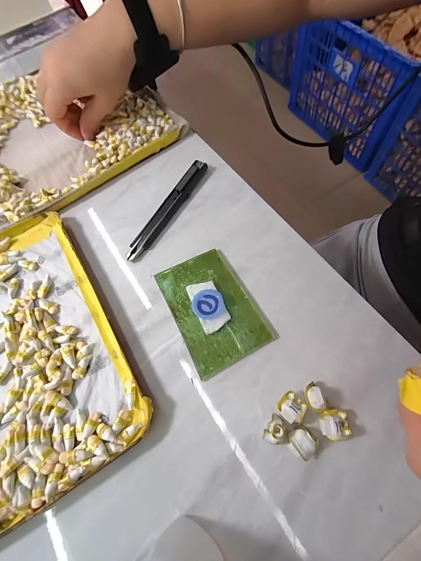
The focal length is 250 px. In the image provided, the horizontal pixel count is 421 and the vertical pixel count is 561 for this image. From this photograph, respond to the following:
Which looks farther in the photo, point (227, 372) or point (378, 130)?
point (378, 130)

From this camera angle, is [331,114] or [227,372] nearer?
[227,372]

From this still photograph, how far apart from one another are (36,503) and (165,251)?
21.5cm

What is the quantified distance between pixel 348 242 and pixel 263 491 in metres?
0.37

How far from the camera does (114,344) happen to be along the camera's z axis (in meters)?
0.22

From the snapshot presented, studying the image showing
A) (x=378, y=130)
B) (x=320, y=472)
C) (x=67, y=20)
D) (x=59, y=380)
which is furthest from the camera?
(x=378, y=130)

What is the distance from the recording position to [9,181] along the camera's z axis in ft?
1.02

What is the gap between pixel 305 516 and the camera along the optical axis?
15.0 centimetres

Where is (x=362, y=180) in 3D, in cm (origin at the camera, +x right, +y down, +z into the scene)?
(71.3, -45.2, 119.1)

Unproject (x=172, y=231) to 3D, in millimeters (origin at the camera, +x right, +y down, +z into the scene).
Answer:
(-37, -47, 266)

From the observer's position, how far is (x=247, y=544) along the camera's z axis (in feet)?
0.48

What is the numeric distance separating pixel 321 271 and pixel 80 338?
223 millimetres

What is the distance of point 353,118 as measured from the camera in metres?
1.15

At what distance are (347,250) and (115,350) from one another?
1.184ft

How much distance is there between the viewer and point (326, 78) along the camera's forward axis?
1182 mm

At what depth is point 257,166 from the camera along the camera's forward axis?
1.25 m

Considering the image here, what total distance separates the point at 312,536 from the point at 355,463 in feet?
0.18

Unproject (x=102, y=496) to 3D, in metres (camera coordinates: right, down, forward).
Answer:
(-0.077, 0.156, 0.171)

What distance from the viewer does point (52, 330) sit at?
0.23 metres

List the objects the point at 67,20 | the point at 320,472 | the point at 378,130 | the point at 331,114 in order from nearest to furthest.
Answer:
the point at 320,472
the point at 67,20
the point at 378,130
the point at 331,114

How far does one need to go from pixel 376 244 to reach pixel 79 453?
0.44 meters

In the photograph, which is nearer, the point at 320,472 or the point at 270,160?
the point at 320,472

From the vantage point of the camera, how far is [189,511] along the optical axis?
0.524ft
